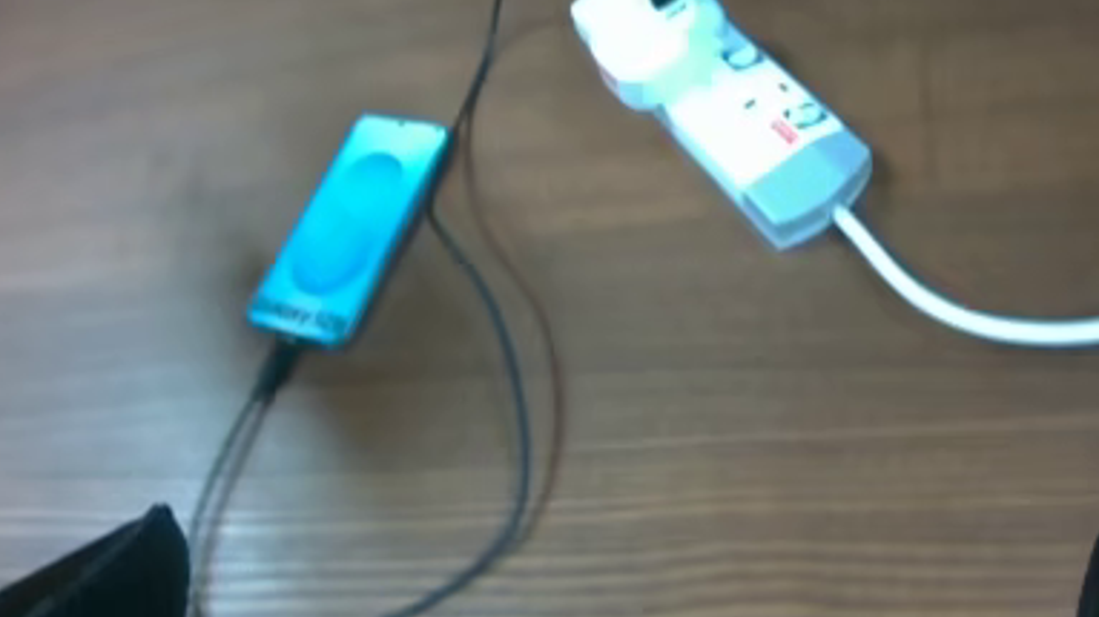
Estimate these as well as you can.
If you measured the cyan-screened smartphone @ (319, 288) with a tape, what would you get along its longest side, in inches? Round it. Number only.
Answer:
6
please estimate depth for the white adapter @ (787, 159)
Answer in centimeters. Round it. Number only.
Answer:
46
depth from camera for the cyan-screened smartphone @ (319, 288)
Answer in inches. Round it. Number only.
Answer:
20
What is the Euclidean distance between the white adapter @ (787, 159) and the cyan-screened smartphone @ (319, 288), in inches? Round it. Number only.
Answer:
10
